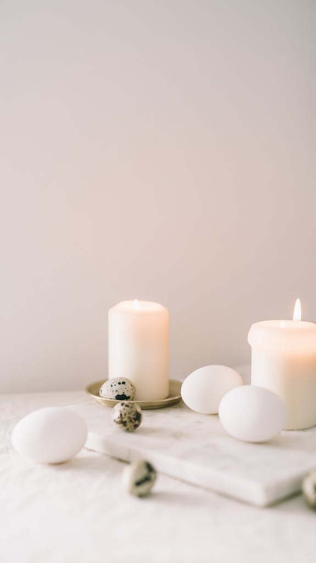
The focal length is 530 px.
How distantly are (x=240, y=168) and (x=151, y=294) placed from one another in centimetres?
32

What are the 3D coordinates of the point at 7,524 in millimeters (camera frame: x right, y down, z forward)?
(-137, 221, 487)

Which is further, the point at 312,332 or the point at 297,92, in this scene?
the point at 297,92

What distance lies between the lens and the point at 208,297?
110 cm

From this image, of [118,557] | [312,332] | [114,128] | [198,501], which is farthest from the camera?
[114,128]

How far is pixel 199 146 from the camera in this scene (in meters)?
1.07

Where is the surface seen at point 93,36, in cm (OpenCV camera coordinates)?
(-12, -45, 99)

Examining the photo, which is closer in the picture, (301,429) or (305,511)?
(305,511)

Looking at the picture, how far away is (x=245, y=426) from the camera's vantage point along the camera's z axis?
602mm

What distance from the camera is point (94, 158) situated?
100cm

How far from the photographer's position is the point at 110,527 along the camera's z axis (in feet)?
1.56

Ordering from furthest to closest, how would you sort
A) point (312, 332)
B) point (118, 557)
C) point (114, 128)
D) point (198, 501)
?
point (114, 128) > point (312, 332) > point (198, 501) > point (118, 557)

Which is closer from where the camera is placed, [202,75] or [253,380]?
[253,380]

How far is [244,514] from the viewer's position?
0.50m

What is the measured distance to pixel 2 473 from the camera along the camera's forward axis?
60 centimetres

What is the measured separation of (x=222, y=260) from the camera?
3.62 feet

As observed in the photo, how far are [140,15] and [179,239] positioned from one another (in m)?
0.43

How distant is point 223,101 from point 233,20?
17 cm

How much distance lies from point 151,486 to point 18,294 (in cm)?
54

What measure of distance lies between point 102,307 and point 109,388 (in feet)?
0.90

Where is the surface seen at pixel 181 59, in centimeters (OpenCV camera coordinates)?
(5, -44, 105)

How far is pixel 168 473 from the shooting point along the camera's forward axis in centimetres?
59

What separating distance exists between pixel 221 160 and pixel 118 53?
0.29 meters
